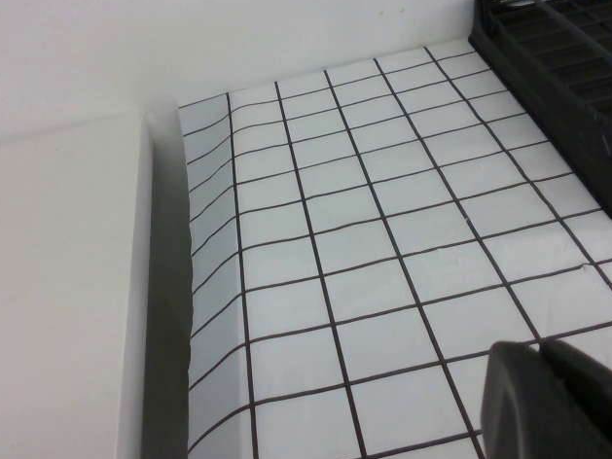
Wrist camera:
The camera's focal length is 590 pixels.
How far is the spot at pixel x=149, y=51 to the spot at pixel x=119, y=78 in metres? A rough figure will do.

0.04m

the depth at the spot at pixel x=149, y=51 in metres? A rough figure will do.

0.50m

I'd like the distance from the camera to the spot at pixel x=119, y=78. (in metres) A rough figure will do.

0.51m

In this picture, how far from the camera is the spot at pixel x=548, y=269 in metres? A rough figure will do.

0.32m

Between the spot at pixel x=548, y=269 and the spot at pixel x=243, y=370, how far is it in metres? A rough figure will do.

0.17m

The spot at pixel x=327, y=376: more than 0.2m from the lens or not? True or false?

True

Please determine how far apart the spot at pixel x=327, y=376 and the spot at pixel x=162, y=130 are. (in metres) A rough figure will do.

0.33m

